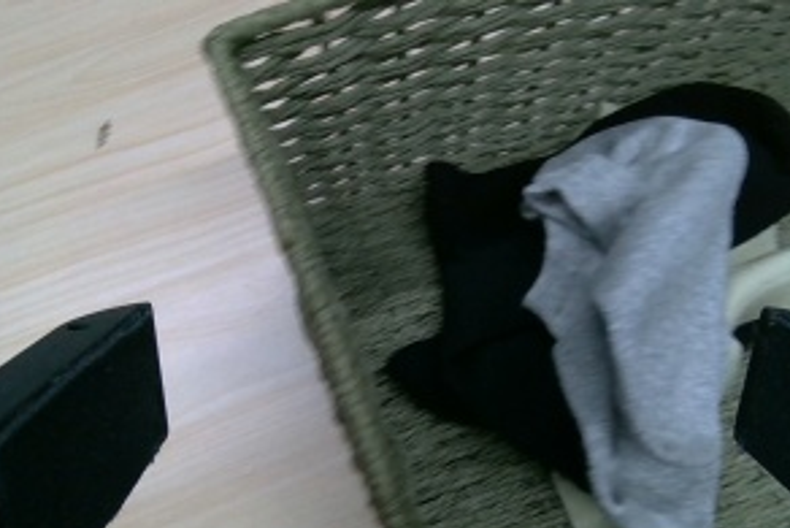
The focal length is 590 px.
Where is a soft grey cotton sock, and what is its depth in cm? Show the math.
Pixel: (631, 196)
Endpoints: (544, 322), (725, 338)
Size in the image = √((725 - 544)² + (338 - 322)²) = 182 px
True size ≈ 6.1 cm
Depth = focal length · true size / size in the image = 590 · 6.1 / 182 = 19.8 cm
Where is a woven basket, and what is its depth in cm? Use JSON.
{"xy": [374, 88], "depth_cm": 19.9}
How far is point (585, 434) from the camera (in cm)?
17.3
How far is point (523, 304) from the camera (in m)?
0.224
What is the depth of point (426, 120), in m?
0.225
